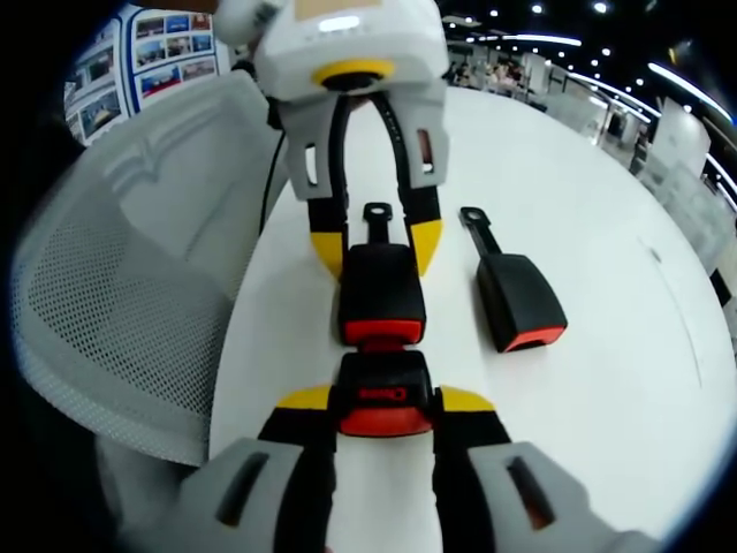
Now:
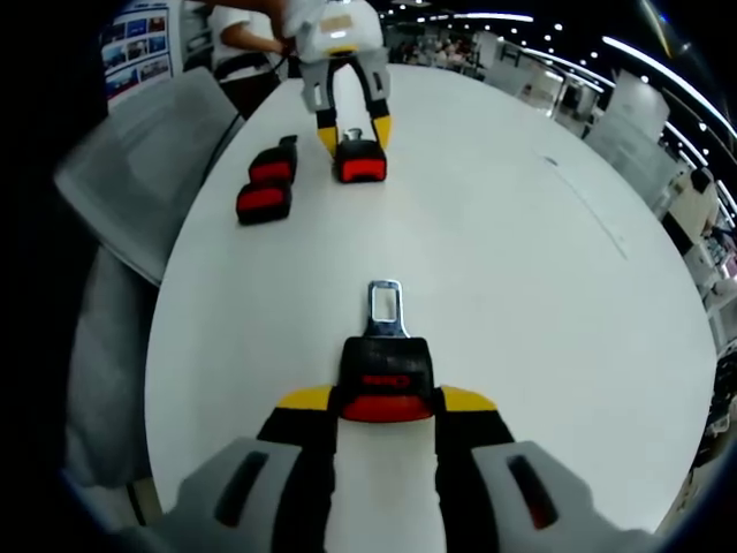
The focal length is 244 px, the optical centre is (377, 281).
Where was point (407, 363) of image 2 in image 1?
moved
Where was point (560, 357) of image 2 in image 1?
out of view
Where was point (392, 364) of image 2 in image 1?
moved
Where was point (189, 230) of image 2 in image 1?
[231, 393]
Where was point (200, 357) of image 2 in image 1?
out of view
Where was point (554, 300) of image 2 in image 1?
out of view
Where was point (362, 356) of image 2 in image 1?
moved
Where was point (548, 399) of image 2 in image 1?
out of view
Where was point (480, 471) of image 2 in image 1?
on the gripper
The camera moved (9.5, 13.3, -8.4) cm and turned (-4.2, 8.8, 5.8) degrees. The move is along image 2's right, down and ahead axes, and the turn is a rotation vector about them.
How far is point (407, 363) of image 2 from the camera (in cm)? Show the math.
In image 1: it moved, so can't triangulate
Depth ≈ 12.1 cm
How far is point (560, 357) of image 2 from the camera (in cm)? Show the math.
In image 1: out of view, so can't triangulate
Depth ≈ 14.8 cm
